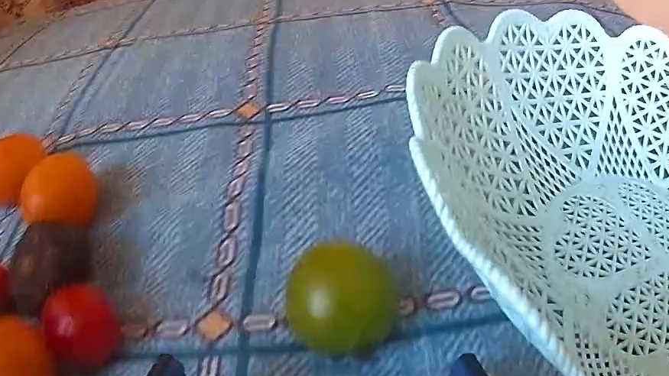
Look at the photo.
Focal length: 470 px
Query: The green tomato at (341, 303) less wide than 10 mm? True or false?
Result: False
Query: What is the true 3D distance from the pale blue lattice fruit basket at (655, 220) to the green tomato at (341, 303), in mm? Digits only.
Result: 139
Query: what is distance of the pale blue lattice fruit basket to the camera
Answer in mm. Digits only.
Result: 157
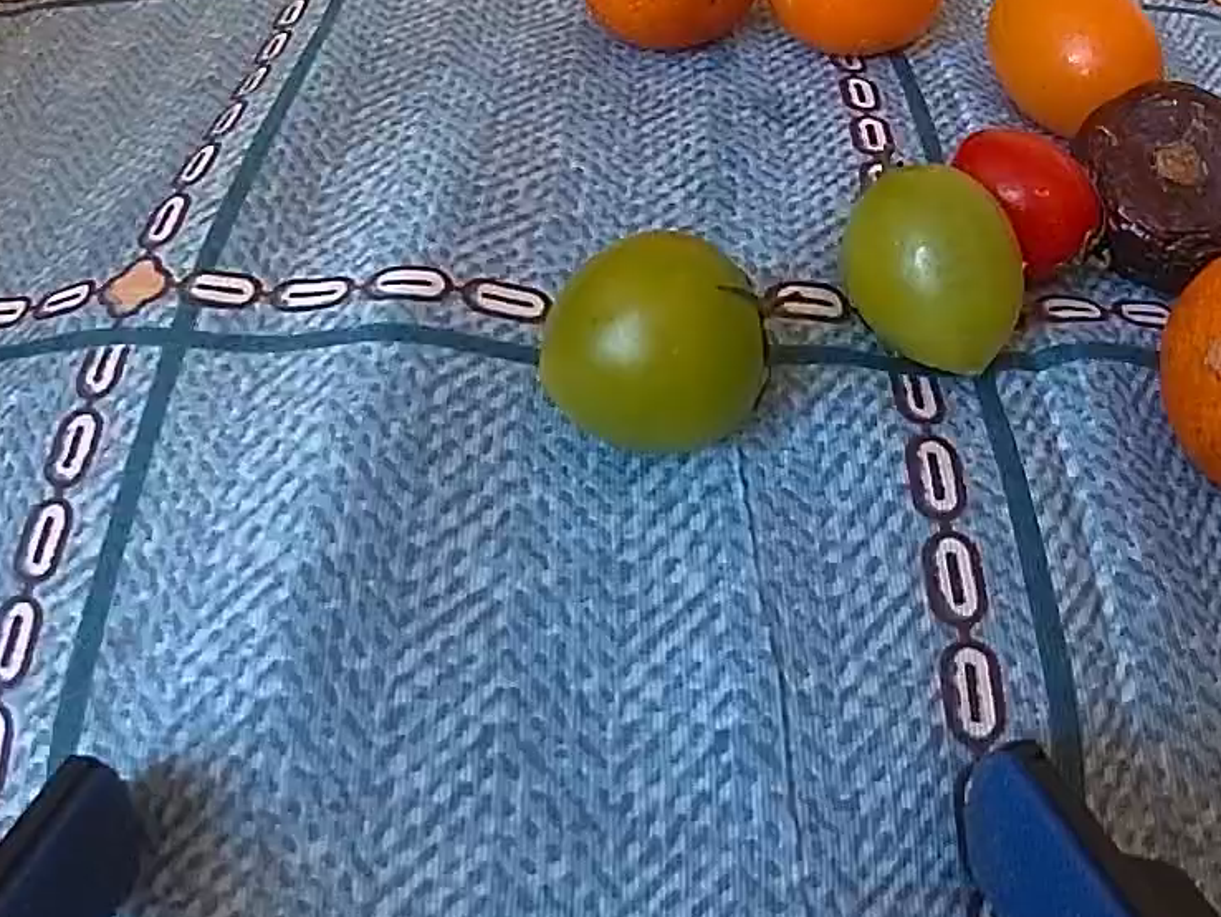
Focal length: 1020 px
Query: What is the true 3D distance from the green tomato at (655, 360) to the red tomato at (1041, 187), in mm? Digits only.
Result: 75
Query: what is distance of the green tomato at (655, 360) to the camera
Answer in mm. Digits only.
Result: 123
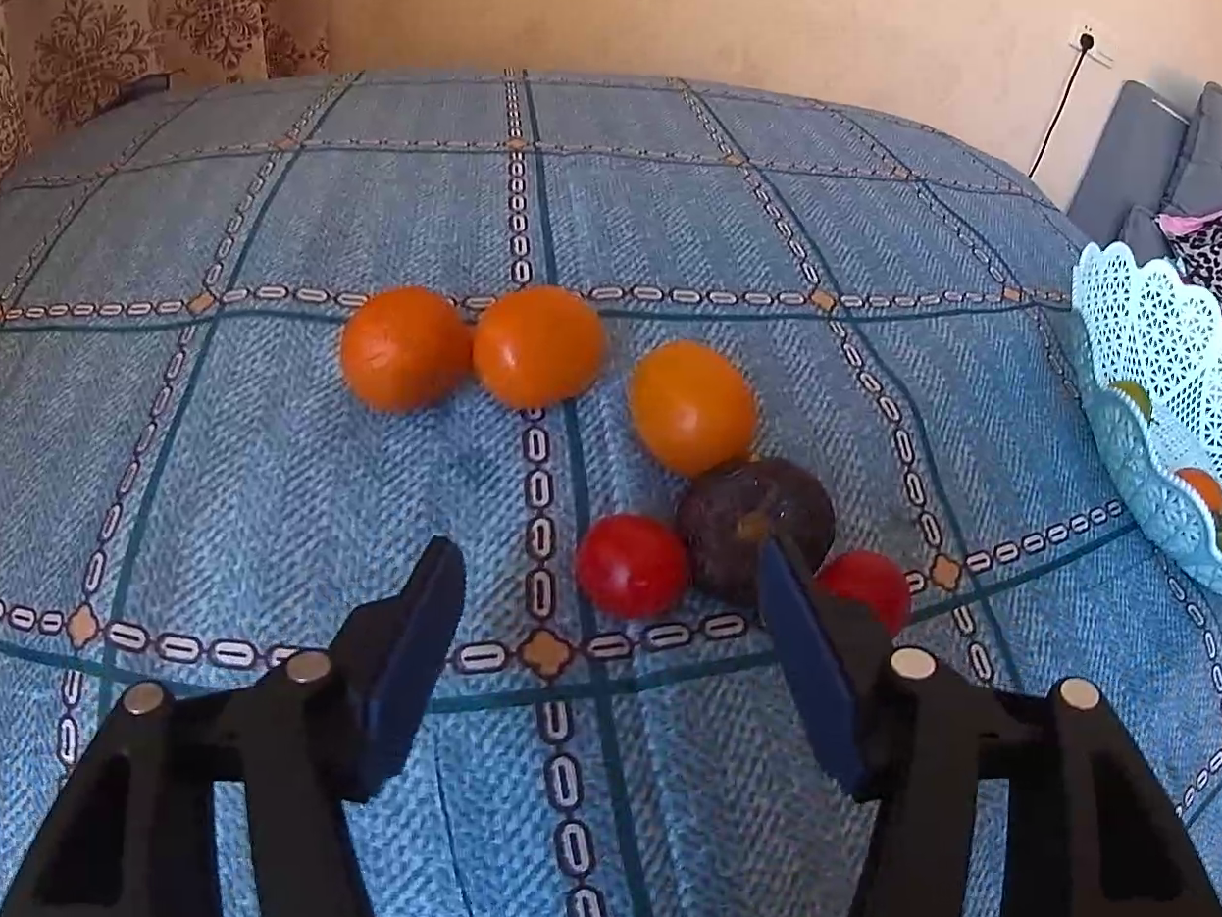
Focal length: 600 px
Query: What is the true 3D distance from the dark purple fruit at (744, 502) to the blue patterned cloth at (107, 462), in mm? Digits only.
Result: 190
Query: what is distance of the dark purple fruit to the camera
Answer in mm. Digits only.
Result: 146
